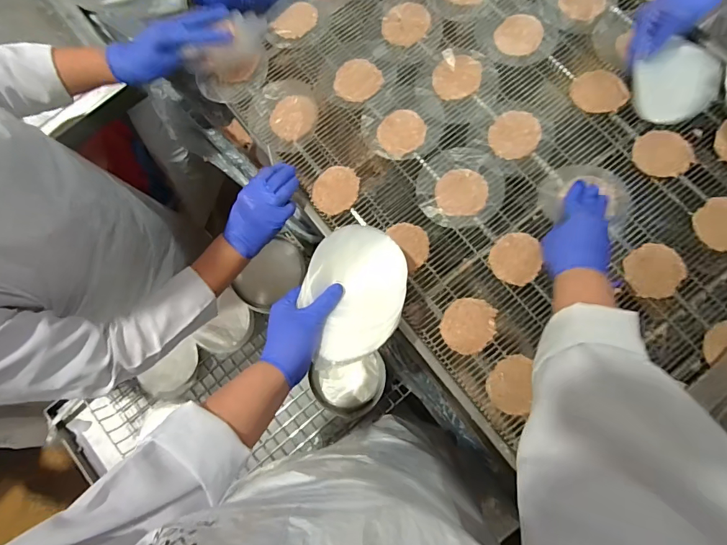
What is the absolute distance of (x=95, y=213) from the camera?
59.6cm

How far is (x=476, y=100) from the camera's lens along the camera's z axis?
0.664m

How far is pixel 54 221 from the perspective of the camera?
50.8 cm

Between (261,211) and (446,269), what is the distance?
0.271 metres

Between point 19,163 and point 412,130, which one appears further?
point 412,130

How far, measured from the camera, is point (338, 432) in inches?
33.20

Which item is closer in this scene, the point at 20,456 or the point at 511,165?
the point at 511,165

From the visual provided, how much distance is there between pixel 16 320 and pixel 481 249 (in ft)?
1.934

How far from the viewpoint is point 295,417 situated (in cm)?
87.3

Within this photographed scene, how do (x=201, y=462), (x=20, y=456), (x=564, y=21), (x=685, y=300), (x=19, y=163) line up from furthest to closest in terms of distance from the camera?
(x=20, y=456)
(x=564, y=21)
(x=685, y=300)
(x=19, y=163)
(x=201, y=462)

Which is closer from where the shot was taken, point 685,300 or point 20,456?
point 685,300

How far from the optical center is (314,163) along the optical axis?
0.657 metres

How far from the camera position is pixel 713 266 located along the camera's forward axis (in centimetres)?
61.7

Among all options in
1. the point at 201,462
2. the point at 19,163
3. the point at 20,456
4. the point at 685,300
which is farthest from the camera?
the point at 20,456

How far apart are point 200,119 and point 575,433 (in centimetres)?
76.1

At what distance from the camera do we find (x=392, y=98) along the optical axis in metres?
0.669

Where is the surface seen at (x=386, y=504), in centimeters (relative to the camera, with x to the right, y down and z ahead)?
(1.3, 14.3, 27.3)

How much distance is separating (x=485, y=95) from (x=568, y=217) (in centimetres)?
22.9

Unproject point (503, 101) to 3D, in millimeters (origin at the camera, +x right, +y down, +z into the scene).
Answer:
(210, -260, 663)

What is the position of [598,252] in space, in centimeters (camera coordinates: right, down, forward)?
(29.0, -2.7, 56.2)

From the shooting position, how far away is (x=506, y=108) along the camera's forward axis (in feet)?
2.167

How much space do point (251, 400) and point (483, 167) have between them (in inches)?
17.84

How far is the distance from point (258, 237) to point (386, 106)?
0.287 metres
